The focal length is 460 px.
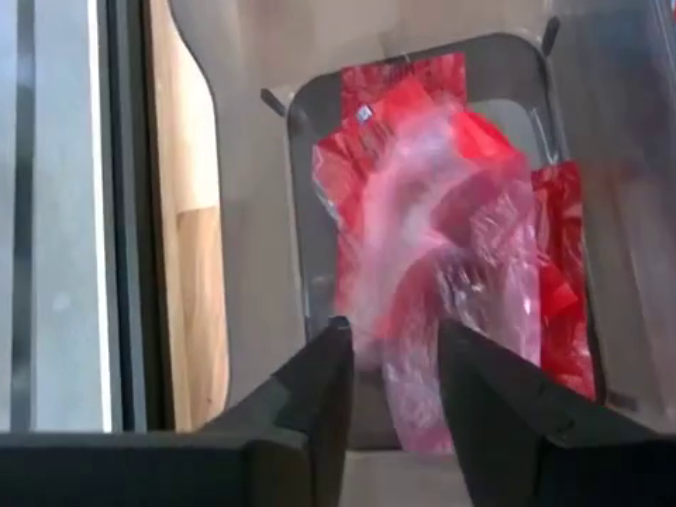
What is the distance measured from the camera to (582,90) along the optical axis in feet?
0.60

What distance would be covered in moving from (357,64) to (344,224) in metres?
0.08

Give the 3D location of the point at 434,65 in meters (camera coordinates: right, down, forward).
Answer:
(0.041, -0.080, 0.192)

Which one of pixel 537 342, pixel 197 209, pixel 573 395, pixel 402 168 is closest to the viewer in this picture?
pixel 573 395

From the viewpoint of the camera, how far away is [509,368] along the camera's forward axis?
0.08 metres

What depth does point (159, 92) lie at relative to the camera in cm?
25.1

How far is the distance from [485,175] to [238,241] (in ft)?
0.39

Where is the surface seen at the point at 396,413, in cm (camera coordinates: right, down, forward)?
(2.3, 6.3, 17.9)

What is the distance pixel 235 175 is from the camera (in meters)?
0.23

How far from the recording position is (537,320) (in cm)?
15.3

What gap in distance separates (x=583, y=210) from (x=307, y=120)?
5.01 inches

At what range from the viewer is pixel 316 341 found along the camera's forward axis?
0.298 ft

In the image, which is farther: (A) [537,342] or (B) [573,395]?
(A) [537,342]

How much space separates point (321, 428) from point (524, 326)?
0.11 metres

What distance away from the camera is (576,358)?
0.15 metres

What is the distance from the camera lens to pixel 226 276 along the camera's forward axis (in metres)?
0.22

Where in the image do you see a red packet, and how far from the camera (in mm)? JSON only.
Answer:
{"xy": [410, 402], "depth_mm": 176}

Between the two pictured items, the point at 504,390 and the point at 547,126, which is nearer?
the point at 504,390
